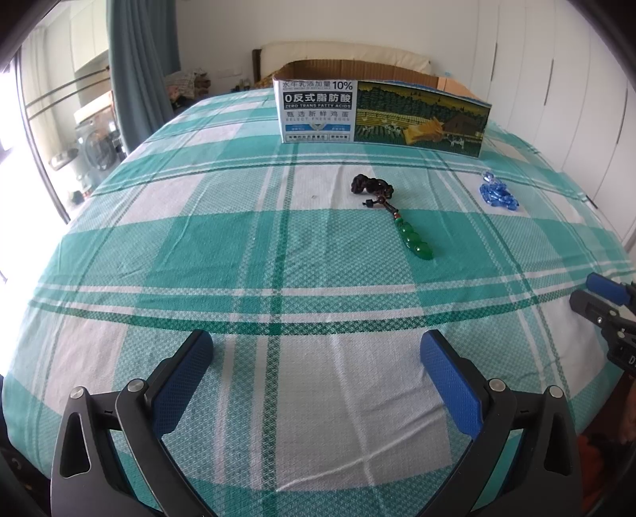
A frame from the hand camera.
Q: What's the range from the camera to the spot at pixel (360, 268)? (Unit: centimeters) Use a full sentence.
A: In camera coordinates, the spot at pixel (360, 268) has a depth of 14.2 cm.
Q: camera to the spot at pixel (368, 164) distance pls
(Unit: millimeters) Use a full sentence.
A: The distance from the camera to the spot at pixel (368, 164) is 232 mm.
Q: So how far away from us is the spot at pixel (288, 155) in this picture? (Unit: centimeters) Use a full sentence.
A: The spot at pixel (288, 155) sits 24.4 cm from the camera.
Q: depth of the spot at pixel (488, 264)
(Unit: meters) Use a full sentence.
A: Measured from the camera, the spot at pixel (488, 264) is 0.144 m away.
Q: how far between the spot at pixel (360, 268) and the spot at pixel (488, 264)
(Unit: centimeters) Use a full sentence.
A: The distance of the spot at pixel (360, 268) from the spot at pixel (488, 264) is about 9.7 cm.
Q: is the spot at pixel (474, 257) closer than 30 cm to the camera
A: yes
